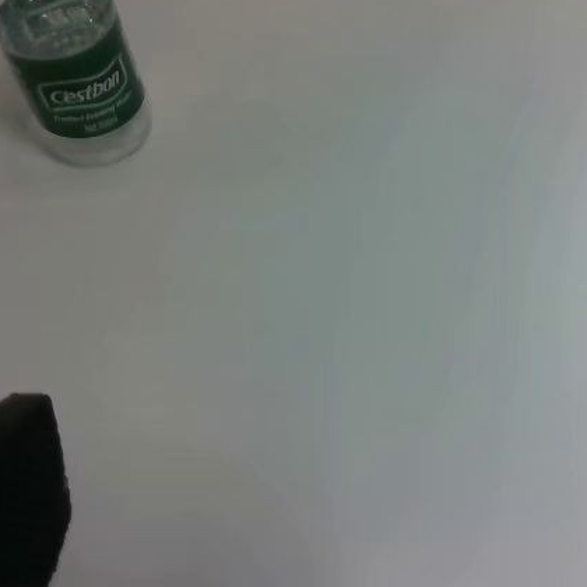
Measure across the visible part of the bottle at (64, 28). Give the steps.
Physical span ~ 4.9 cm
Opposite edges: (2, 51), (116, 11)
Span in pixels = sqrt((116 - 2)**2 + (51 - 11)**2) = 121 px
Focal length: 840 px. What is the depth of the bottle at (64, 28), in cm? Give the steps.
Distance from the camera = focal length * physical span / span in pixels = 840 * 4.9 / 121 = 34.0 cm
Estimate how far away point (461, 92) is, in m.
0.468
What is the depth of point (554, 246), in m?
0.402
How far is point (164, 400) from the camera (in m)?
0.349
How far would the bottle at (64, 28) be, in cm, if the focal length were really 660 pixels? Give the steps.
Distance from the camera = focal length * physical span / span in pixels = 660 * 4.9 / 121 = 26.7 cm
